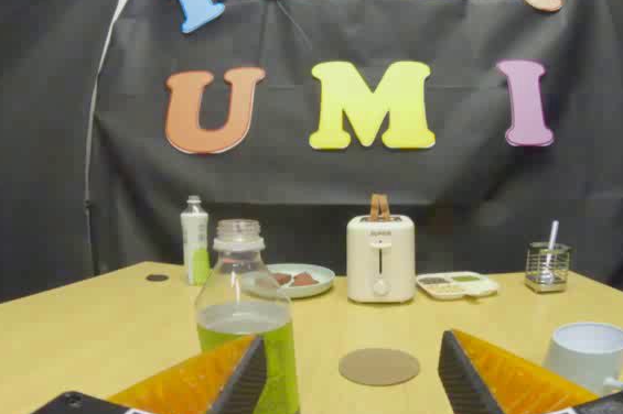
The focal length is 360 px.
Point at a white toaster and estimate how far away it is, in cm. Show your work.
Location: (378, 238)
Edge pixels: (347, 258), (414, 258)
Size in pixels = 414 − 347 = 67 px
True size ≈ 11.6 cm
Depth = focal length × true size / size in pixels = 360 × 11.6 / 67 = 62.3 cm
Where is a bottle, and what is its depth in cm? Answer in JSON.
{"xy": [242, 302], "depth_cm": 17.4}
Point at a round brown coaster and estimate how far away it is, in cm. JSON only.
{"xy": [374, 368], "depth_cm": 35.4}
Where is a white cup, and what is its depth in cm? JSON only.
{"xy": [584, 353], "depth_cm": 20.6}
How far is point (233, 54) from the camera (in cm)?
94.7
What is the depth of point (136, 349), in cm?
33.3
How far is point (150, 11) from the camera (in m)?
0.92
